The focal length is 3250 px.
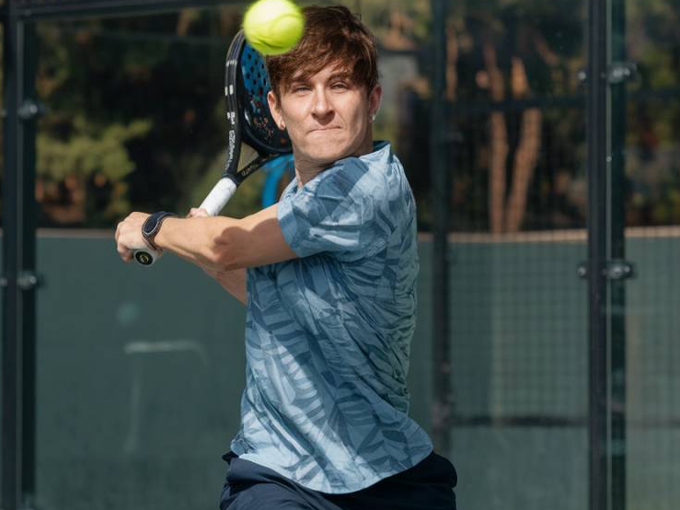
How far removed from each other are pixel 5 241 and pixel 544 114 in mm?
1891

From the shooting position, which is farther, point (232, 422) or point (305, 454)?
point (232, 422)

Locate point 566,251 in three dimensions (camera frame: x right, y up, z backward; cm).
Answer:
(77, 1, -1107)

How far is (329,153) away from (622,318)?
3.25 meters

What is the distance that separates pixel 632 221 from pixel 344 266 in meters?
4.72

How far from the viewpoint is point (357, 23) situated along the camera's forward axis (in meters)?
6.45

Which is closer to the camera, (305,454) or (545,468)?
(305,454)

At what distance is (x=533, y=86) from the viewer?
11.1 meters

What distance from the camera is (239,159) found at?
7087 millimetres

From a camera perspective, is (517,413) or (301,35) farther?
(517,413)

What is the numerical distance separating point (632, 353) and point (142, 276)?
5.63 ft

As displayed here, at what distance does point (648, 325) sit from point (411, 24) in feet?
4.51

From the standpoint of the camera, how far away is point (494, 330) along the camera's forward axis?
37.5ft

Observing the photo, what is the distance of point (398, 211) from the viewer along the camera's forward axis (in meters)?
6.24

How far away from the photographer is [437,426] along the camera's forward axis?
11.3 meters

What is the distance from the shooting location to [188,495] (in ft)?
36.6

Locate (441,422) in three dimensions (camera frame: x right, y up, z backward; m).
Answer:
(0.35, -0.58, -11.30)

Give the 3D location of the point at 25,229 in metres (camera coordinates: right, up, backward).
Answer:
(-1.05, 0.08, -10.82)

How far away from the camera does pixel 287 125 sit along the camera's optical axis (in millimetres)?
6372

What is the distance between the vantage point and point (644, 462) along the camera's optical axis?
1112 centimetres

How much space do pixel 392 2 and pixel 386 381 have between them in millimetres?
5288
